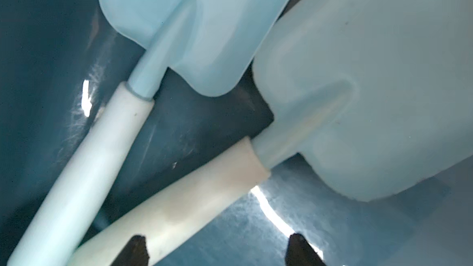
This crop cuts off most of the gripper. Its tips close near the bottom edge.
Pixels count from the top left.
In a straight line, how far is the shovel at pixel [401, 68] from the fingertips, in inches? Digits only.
3.5
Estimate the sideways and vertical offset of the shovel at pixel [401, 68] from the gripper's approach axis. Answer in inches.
2.5 right, 2.1 up
